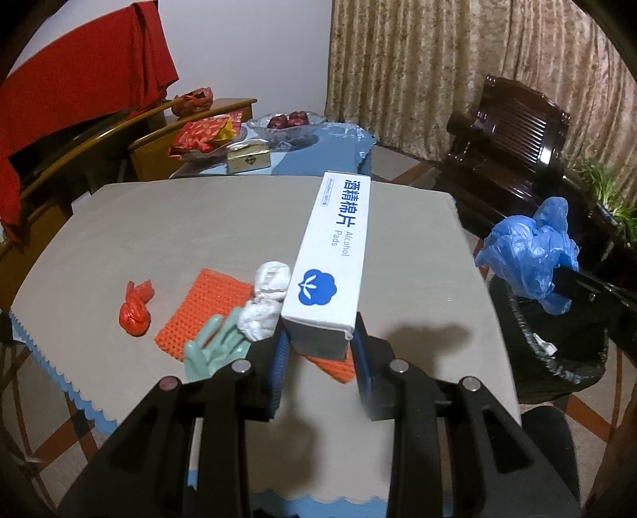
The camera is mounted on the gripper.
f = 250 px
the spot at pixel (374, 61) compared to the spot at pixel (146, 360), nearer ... the spot at pixel (146, 360)
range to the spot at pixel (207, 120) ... 68.4 cm
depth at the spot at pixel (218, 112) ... 113.6 cm
